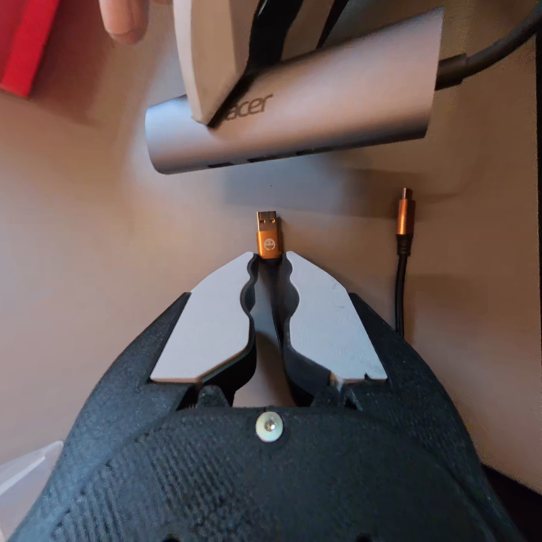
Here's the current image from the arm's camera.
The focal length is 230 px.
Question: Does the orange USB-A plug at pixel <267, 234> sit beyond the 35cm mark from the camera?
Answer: No.

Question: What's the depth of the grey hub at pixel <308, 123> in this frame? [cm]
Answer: Looks like 7.2cm.

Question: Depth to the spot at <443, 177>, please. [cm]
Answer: Somewhere near 14.0cm.

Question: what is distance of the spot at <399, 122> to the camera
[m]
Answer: Estimated at 0.064m.

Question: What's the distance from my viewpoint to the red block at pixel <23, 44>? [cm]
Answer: Roughly 13.5cm.

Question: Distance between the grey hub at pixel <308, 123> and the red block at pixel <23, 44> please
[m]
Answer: The distance is about 0.192m.

